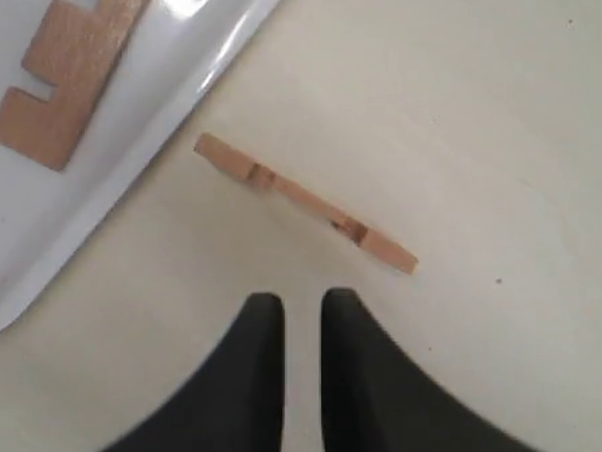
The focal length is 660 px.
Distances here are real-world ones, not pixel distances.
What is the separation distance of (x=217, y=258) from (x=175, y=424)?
0.146m

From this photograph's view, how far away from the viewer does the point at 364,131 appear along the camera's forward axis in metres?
0.218

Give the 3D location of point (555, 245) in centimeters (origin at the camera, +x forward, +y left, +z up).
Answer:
(22.5, -8.4, -0.6)

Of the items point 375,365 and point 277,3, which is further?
point 277,3

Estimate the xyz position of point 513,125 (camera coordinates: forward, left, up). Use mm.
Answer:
(220, -70, 33)

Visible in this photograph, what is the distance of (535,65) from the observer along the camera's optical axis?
0.219 metres

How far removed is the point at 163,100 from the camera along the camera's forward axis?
0.683ft

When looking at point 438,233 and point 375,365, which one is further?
point 438,233

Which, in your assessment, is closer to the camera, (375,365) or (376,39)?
(375,365)

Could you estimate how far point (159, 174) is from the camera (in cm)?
21.5

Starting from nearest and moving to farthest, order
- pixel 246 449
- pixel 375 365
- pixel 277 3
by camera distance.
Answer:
pixel 246 449
pixel 375 365
pixel 277 3

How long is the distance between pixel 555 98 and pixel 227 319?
0.130 m

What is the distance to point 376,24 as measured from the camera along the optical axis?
214 millimetres

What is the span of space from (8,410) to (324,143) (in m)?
0.136

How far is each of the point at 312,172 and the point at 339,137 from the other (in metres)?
0.015

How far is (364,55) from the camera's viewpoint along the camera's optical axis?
0.706 ft

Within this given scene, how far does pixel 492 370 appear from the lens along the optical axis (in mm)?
229

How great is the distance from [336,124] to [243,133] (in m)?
0.031

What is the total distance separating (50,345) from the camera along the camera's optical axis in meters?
0.219

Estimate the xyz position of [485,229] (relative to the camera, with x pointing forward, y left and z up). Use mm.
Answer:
(224, -61, -1)

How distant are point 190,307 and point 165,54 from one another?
0.083m

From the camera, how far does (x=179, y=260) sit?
219 mm

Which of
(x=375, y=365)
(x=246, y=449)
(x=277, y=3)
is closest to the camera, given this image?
(x=246, y=449)
